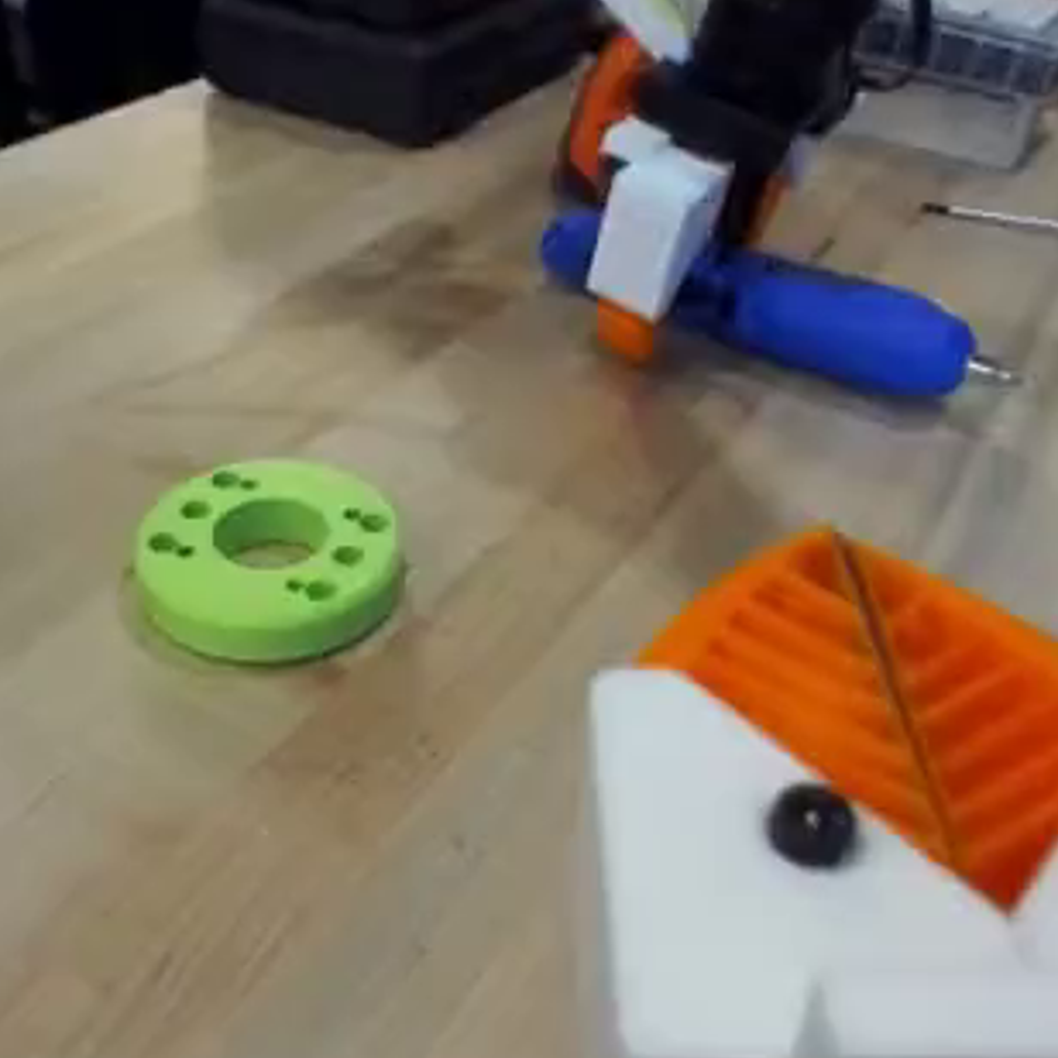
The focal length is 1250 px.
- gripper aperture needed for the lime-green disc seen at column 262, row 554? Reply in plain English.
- The estimated width of the lime-green disc seen at column 262, row 554 is 0.085 meters.
